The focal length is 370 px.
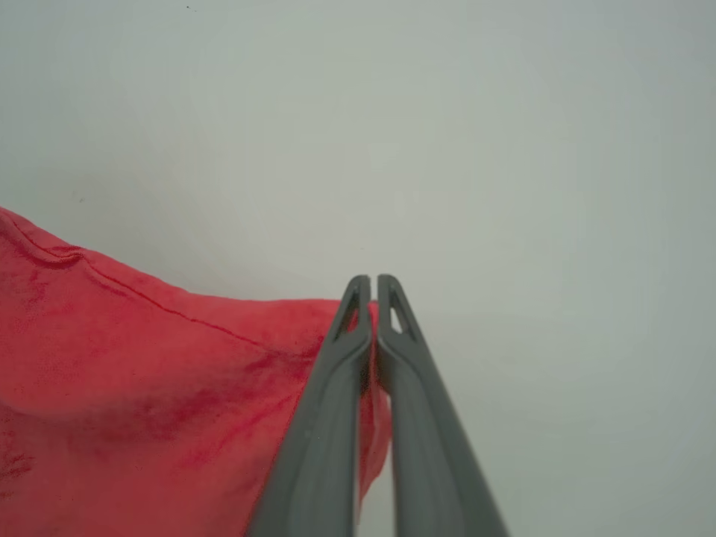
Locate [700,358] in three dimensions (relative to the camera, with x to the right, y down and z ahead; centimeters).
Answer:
(29.5, 7.8, 29.6)

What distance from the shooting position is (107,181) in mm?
386

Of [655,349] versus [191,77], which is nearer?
[655,349]

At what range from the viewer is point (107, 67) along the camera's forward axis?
0.360 m

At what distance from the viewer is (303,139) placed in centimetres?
35.4

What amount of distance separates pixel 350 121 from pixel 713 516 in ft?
1.672

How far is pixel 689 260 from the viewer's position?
29.0 cm

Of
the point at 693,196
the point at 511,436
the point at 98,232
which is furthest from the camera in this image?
the point at 98,232

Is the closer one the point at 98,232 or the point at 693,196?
the point at 693,196

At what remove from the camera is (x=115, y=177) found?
1.254 feet

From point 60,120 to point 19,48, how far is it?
0.284 feet

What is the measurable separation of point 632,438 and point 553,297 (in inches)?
5.98

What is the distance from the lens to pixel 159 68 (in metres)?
0.357

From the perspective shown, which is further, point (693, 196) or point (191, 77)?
point (191, 77)

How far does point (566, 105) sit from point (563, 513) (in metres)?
0.391

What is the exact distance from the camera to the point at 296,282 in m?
0.358

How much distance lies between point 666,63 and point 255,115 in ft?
1.183

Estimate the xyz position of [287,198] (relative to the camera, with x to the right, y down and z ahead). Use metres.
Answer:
(-0.068, -0.068, 0.354)

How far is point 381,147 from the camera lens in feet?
1.122

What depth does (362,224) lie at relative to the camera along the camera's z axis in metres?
0.354

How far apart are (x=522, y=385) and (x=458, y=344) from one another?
0.230 ft

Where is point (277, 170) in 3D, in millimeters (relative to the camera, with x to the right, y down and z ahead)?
(-79, -97, 358)

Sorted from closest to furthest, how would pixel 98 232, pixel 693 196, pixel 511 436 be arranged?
1. pixel 693 196
2. pixel 511 436
3. pixel 98 232
